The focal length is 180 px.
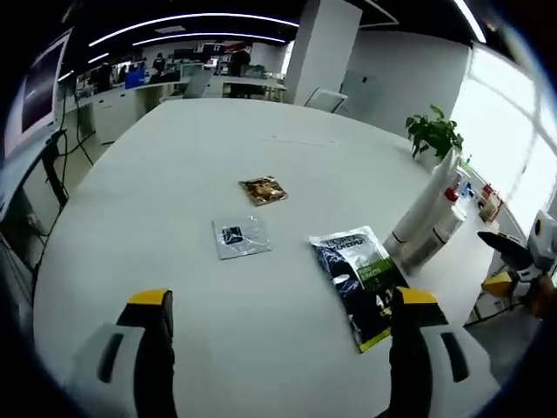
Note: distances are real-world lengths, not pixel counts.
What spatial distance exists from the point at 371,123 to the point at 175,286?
3338mm

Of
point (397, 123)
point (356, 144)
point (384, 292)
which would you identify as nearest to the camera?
point (384, 292)

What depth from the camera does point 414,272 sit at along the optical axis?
212 mm

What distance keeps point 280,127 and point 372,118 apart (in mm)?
2816

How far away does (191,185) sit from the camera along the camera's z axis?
275mm

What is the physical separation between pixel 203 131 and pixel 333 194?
1.262 feet

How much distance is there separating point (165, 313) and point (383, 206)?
389 millimetres

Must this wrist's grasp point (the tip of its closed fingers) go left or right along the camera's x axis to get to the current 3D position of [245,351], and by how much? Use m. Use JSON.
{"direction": "left", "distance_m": 0.030}

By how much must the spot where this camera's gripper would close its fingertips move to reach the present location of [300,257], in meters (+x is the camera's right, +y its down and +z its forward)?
(0.025, 0.009, 0.094)

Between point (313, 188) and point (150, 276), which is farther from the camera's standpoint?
point (313, 188)

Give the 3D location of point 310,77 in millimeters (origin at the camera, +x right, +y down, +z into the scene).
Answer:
(419, -1945, 2185)

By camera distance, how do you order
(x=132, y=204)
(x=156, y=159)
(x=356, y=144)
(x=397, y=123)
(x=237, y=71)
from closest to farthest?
(x=132, y=204) < (x=156, y=159) < (x=356, y=144) < (x=397, y=123) < (x=237, y=71)

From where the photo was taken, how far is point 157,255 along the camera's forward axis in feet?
0.570

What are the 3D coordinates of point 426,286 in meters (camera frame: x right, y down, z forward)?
(0.233, 0.126, 0.206)

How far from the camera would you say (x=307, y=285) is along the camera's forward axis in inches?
7.53

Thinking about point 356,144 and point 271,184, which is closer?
point 271,184

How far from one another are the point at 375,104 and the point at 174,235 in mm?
3338

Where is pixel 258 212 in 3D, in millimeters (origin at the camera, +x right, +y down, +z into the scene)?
(-34, 5, 260)

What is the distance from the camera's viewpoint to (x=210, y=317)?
0.470 ft

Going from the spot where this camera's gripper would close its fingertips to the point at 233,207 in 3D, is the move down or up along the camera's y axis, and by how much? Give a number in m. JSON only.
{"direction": "up", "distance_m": 0.052}

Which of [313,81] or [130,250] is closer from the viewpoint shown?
[130,250]

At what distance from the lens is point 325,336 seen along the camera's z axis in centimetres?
14.8

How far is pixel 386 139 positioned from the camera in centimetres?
92.0

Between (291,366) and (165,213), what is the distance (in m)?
0.240

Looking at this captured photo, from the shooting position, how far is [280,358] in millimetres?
127

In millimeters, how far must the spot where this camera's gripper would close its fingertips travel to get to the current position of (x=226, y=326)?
79

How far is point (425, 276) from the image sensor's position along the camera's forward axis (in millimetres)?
222
